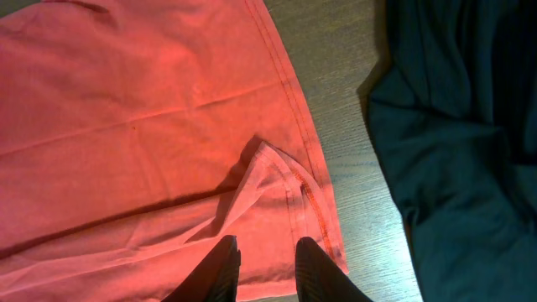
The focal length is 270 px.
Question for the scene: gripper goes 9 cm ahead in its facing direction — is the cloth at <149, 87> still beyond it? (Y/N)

Y

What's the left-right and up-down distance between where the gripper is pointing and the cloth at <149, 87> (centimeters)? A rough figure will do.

11 cm to the left, then 2 cm up

